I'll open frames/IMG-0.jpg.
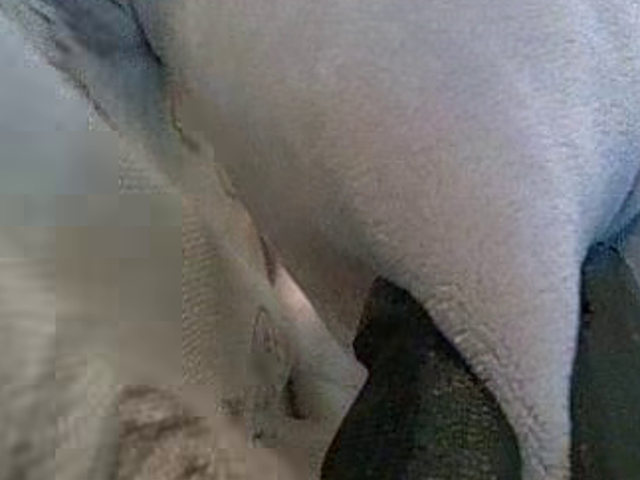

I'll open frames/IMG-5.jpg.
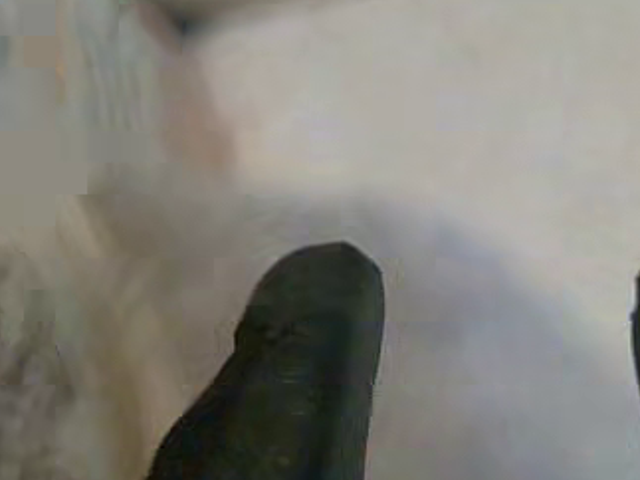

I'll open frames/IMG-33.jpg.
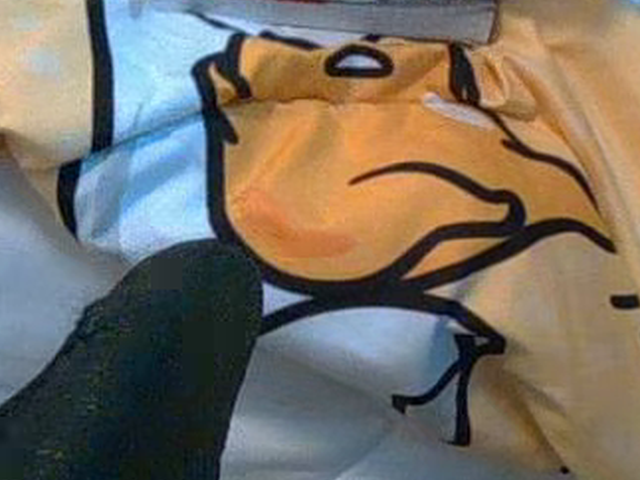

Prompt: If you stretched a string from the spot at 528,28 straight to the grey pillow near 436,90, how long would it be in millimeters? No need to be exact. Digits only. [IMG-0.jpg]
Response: 12

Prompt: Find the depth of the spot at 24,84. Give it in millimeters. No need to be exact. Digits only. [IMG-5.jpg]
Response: 398

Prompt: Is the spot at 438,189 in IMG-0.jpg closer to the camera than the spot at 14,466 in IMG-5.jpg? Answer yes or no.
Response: Yes.

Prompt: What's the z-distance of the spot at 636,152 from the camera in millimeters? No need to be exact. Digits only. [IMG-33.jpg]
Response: 287

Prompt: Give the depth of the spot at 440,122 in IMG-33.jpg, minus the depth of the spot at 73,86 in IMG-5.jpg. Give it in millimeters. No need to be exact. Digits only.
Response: -194

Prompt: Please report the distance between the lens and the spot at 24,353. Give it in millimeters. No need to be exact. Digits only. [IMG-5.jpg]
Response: 249

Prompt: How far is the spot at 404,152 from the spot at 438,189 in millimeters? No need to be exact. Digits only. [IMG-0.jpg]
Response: 6

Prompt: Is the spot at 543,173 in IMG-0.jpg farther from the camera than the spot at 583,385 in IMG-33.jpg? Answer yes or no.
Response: No.

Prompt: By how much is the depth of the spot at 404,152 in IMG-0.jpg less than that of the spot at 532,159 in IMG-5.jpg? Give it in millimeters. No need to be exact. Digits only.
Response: 549

